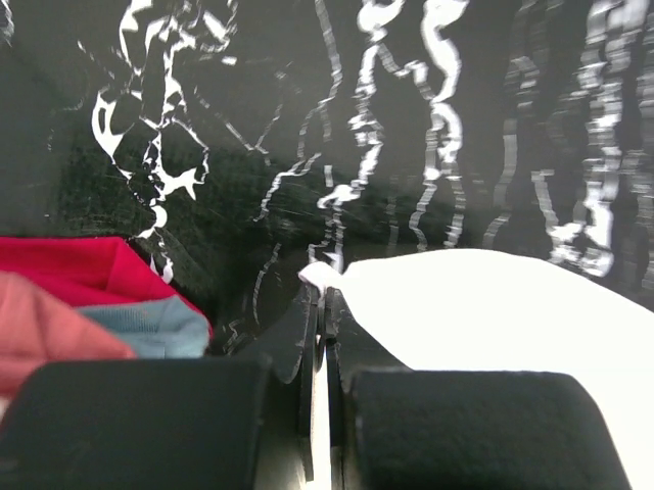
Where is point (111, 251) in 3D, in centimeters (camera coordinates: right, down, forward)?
(-9.4, 0.1, 17.2)

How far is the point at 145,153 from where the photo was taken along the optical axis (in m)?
0.182

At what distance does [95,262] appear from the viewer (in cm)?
17.1

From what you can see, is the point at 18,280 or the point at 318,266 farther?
the point at 318,266

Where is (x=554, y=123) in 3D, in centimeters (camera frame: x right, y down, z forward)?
(14.9, -8.3, 26.0)

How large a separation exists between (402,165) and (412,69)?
55mm

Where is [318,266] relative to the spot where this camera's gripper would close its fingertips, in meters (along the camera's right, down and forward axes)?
(-0.003, -0.010, 0.061)

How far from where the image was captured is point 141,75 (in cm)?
18.1

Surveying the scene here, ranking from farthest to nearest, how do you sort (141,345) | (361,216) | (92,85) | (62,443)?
(361,216)
(92,85)
(141,345)
(62,443)

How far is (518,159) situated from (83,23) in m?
0.245

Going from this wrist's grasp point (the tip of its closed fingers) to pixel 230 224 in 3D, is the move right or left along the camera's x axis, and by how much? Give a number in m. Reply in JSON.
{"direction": "left", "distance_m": 0.046}

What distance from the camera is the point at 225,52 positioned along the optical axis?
192mm

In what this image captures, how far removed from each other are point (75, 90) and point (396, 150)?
0.159 metres

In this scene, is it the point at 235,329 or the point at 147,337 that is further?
the point at 235,329

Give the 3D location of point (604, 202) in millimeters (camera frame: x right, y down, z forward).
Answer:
(194, -32, 277)

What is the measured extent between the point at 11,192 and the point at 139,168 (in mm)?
51

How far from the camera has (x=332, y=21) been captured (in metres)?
0.209

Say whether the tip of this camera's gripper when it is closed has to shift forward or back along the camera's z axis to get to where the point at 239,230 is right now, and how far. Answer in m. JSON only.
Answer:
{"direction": "forward", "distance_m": 0.048}

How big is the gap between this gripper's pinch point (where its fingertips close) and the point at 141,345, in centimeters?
7.3

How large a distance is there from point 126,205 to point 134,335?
6.1 centimetres

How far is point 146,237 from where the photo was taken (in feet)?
0.602

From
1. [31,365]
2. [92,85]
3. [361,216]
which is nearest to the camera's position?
[31,365]

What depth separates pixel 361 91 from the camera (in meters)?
0.216

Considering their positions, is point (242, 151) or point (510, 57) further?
point (510, 57)

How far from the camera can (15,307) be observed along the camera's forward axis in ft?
0.424

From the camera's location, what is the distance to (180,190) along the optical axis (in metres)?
0.188

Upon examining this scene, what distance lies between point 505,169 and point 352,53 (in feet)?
0.388
